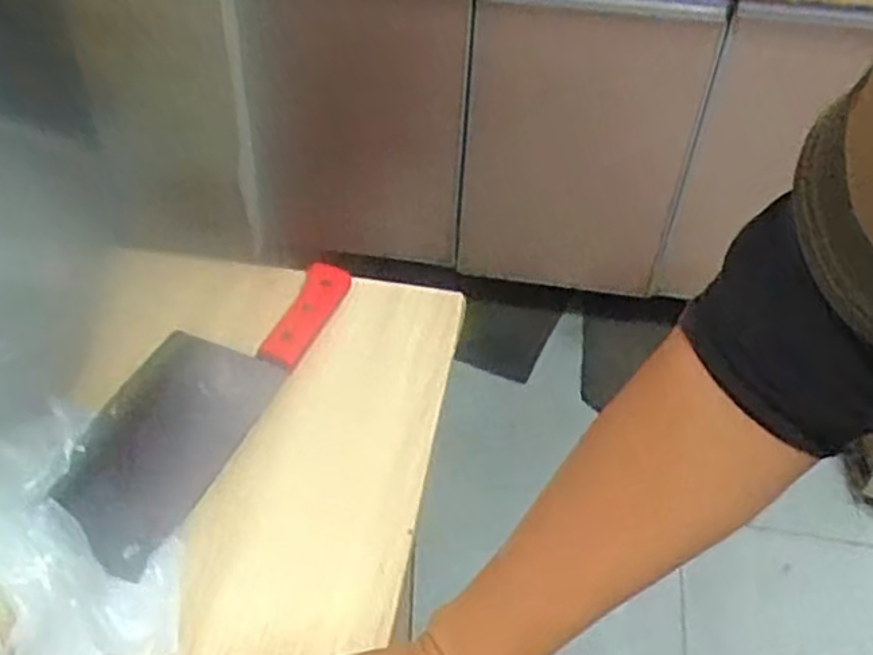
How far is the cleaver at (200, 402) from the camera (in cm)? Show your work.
Opposite edges: (327, 263), (100, 564)
True size ~ 24.4 cm
Apparent size = sqrt((327 - 100)**2 + (564 - 263)**2) = 377 px
Focal length ~ 820 px
Distance = focal length * true size / apparent size = 820 * 24.4 / 377 = 53.1 cm
